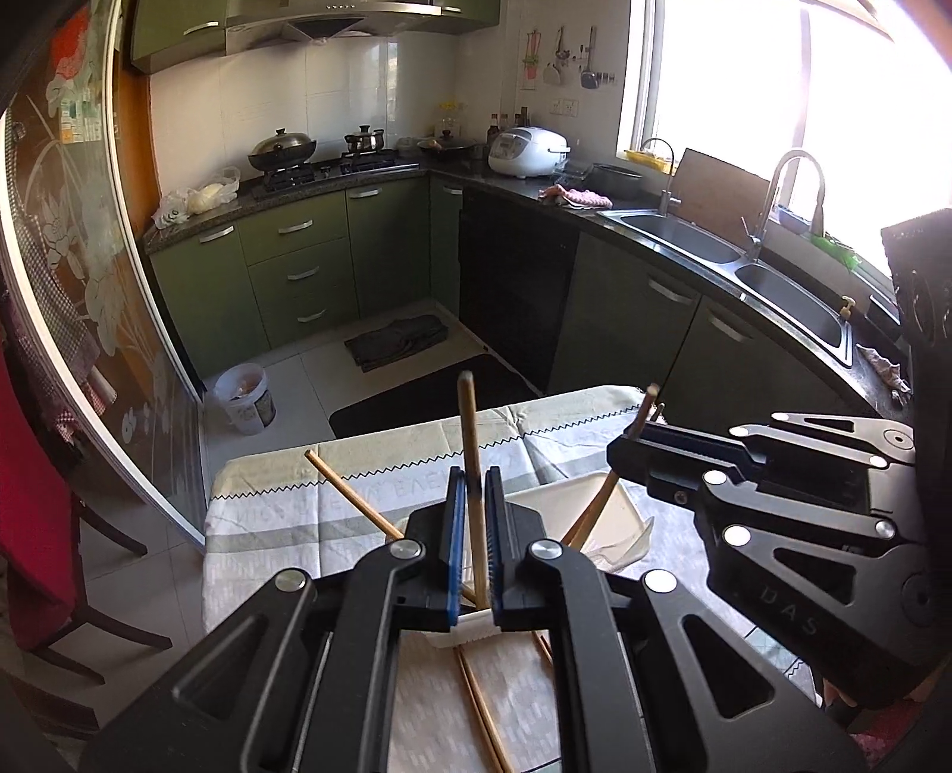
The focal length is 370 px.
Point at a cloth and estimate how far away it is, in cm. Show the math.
Pixel: (401, 339)
Endpoints: (353, 358), (441, 321)
Span in the image = √((441 − 353)² + (358 − 321)²) = 95 px
True span ≈ 47.9 cm
Distance = focal length × true span ÷ span in the image = 370 × 47.9 ÷ 95 = 186.6 cm
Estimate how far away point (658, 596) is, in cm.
6.0
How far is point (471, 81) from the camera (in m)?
1.52
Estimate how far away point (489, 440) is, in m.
0.43
